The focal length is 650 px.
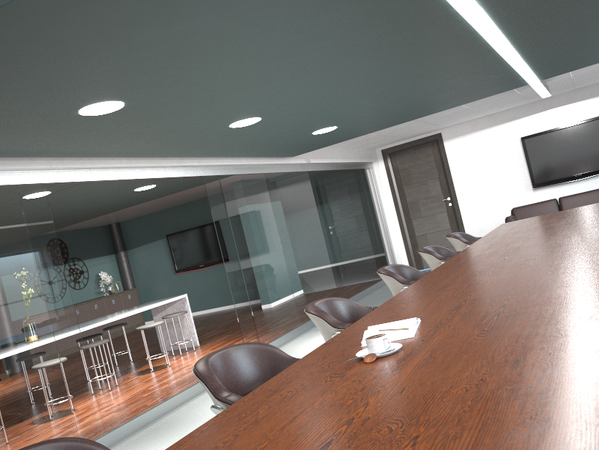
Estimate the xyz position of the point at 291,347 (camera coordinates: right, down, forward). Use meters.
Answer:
(-0.08, 1.26, 6.66)

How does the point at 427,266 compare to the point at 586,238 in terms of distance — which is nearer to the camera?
the point at 586,238

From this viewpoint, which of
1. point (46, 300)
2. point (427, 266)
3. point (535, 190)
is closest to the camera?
point (46, 300)

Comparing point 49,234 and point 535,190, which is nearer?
point 49,234

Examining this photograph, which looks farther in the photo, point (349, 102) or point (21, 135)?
point (349, 102)

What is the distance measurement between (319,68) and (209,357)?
2056 millimetres

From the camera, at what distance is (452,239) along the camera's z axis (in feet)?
20.5

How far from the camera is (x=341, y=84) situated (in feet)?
14.6

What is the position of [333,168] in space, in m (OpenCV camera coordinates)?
(0.49, -0.80, 9.36)

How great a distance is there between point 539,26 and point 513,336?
9.86 ft

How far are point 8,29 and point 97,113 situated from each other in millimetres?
1324

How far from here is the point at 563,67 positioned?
6.20m

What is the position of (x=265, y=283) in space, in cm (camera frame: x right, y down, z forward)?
(-36, 62, 689)

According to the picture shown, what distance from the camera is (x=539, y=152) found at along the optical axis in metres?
9.94

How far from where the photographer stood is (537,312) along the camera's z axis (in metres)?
2.06

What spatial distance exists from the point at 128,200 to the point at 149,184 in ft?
3.87

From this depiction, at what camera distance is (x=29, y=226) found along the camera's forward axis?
426cm

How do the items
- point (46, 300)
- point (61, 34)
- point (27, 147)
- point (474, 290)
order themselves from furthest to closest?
point (46, 300)
point (27, 147)
point (474, 290)
point (61, 34)

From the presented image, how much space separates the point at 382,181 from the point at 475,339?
30.4ft

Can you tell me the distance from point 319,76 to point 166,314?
17.5 ft

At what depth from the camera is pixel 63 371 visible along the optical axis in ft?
13.9

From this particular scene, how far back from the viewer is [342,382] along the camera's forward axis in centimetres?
176

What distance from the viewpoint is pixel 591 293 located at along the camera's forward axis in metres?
2.16
